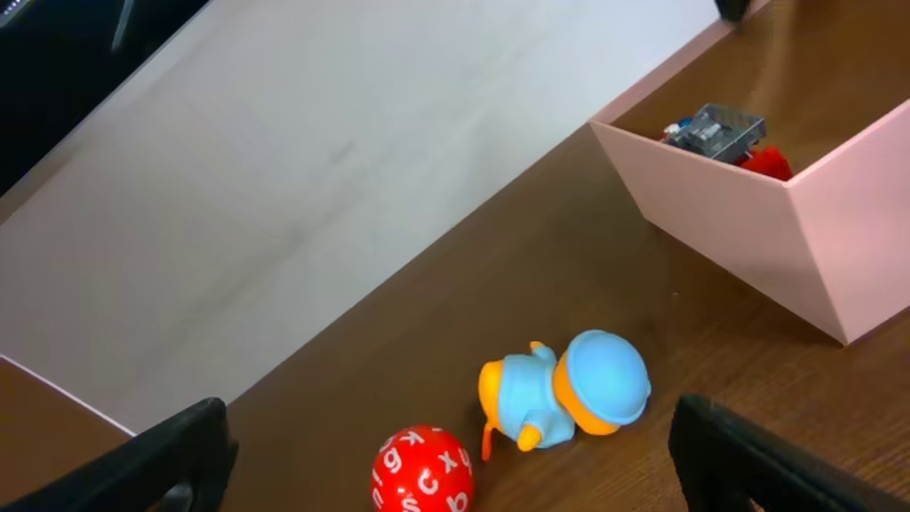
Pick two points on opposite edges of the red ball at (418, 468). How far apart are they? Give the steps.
True size ≈ 5.8 cm
Edges: (374, 468), (471, 468)
Apparent size = 471 - 374 = 97 px
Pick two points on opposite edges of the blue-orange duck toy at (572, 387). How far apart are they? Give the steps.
True size ≈ 10.1 cm
Edges: (483, 406), (646, 372)
Apparent size = √((646 - 483)² + (406 - 372)²) = 167 px
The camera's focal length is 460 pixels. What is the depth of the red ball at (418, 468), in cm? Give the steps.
Distance = focal length · true size / apparent size = 460 · 5.8 / 97 = 27.5 cm
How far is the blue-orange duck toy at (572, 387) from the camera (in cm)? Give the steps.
Distance = focal length · true size / apparent size = 460 · 10.1 / 167 = 27.8 cm
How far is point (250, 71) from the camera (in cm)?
52.6
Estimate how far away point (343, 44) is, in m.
0.53
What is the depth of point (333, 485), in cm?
39.8
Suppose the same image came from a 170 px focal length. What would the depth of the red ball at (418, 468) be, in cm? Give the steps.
Distance = focal length · true size / apparent size = 170 · 5.8 / 97 = 10.2 cm
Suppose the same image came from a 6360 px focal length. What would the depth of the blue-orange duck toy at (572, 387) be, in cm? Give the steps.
Distance = focal length · true size / apparent size = 6360 · 10.1 / 167 = 384.6 cm
